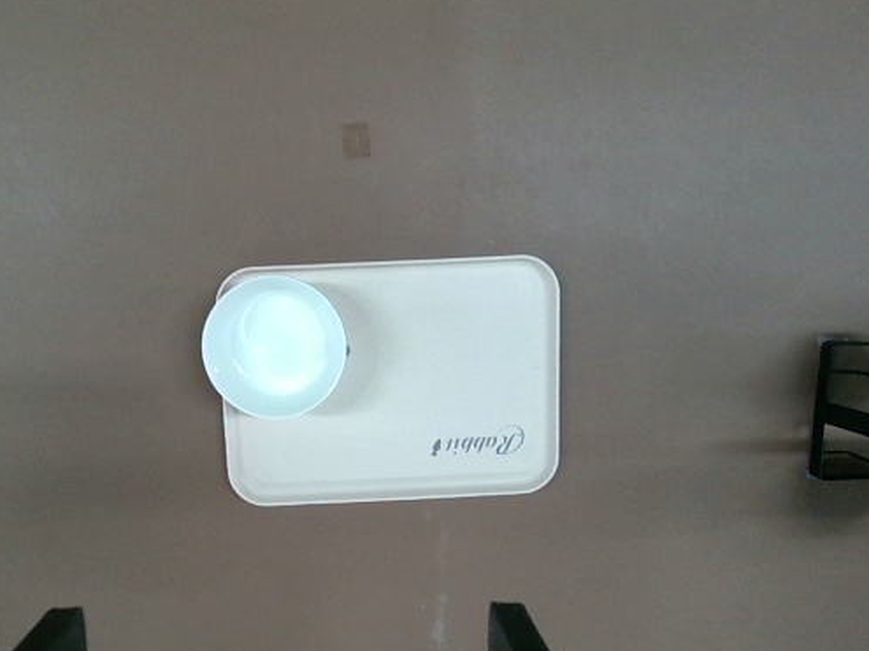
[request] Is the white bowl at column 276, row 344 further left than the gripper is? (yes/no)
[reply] yes
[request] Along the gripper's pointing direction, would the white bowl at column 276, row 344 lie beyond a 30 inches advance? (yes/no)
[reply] no
